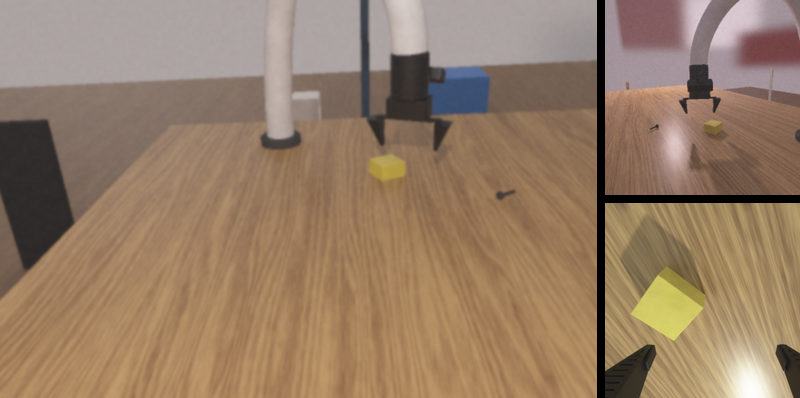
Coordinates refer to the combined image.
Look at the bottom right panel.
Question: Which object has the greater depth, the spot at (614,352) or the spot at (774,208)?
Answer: spot at (614,352)

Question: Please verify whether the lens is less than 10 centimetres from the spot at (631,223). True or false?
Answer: False

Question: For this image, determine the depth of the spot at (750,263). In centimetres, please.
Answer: 15.5

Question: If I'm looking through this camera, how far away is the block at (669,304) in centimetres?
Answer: 14.7

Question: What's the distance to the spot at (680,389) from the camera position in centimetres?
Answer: 23.6

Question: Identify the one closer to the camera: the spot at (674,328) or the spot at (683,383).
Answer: spot at (674,328)

